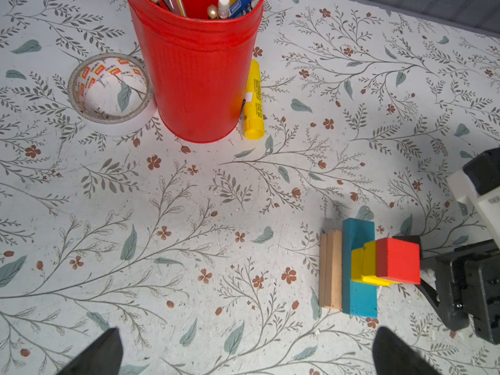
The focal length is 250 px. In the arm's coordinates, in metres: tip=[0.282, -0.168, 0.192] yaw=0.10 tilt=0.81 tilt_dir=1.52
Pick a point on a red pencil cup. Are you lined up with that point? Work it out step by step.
Red pencil cup: pixel (197, 52)
Where the gripper would land, going straight down: (217, 312)
Offset right in the image ≈ -0.027 m
Offset up in the image ≈ 0.179 m
Image right, in the arm's axes = (cos(yaw), sin(yaw)) = (cos(0.10), sin(0.10)) = (0.995, 0.100)
Image up, in the arm's axes = (-sin(yaw), cos(yaw)) = (-0.100, 0.995)
Move = offset right * image right + offset up * image up = -0.027 * (0.995, 0.100) + 0.179 * (-0.100, 0.995) = (-0.045, 0.175) m
Target = tip + move = (0.282, -0.168) + (-0.045, 0.175) = (0.237, 0.007) m
Distance to move = sqrt((-0.045)^2 + 0.175^2) = 0.181 m
Lined up (within 0.02 m)? 0.181 >= 0.02, so no
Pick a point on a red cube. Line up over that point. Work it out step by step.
Red cube: pixel (398, 255)
Where the gripper would land, going straight down: (217, 312)
Offset right in the image ≈ 0.140 m
Offset up in the image ≈ 0.042 m
Image right, in the arm's axes = (cos(yaw), sin(yaw)) = (cos(0.10), sin(0.10)) = (0.995, 0.100)
Image up, in the arm's axes = (-sin(yaw), cos(yaw)) = (-0.100, 0.995)
Move = offset right * image right + offset up * image up = 0.140 * (0.995, 0.100) + 0.042 * (-0.100, 0.995) = (0.135, 0.056) m
Target = tip + move = (0.282, -0.168) + (0.135, 0.056) = (0.417, -0.112) m
Distance to move = sqrt(0.135^2 + 0.056^2) = 0.146 m
Lined up to begin with (within 0.02 m)? 0.146 >= 0.02, so no
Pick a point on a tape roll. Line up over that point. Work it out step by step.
Tape roll: pixel (109, 83)
Where the gripper would land, going straight down: (217, 312)
Offset right in the image ≈ -0.141 m
Offset up in the image ≈ 0.249 m
Image right, in the arm's axes = (cos(yaw), sin(yaw)) = (cos(0.10), sin(0.10)) = (0.995, 0.100)
Image up, in the arm's axes = (-sin(yaw), cos(yaw)) = (-0.100, 0.995)
Move = offset right * image right + offset up * image up = -0.141 * (0.995, 0.100) + 0.249 * (-0.100, 0.995) = (-0.165, 0.234) m
Target = tip + move = (0.282, -0.168) + (-0.165, 0.234) = (0.117, 0.066) m
Distance to move = sqrt((-0.165)^2 + 0.234^2) = 0.286 m
Lined up to begin with (within 0.02 m)? 0.286 >= 0.02, so no
